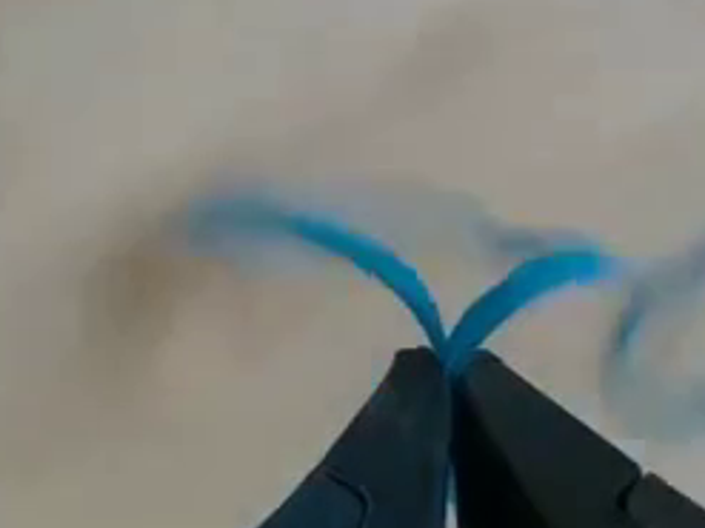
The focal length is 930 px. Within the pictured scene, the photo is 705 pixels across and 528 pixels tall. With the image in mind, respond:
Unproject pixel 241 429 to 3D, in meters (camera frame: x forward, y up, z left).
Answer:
(0.223, -0.039, 0.027)

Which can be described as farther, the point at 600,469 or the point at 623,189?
the point at 623,189

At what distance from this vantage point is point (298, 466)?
22.4 centimetres

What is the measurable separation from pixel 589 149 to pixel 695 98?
2.8 cm

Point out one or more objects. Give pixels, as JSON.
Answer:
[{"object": "thin blue rubber band", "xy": [398, 281]}]

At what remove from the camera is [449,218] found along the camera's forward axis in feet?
0.717

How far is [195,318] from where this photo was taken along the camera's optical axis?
21.8cm

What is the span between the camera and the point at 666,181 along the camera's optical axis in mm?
220

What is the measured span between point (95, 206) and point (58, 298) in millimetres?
23

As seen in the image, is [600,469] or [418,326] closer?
[600,469]

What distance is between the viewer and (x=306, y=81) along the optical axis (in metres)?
0.213

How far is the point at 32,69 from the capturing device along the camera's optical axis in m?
0.209

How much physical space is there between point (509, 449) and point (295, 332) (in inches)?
5.62

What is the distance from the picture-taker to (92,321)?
0.217m

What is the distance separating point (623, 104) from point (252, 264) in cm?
9.5

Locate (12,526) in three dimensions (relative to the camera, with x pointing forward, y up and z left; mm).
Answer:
(223, -63, 82)

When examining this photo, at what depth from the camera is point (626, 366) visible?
0.739 feet
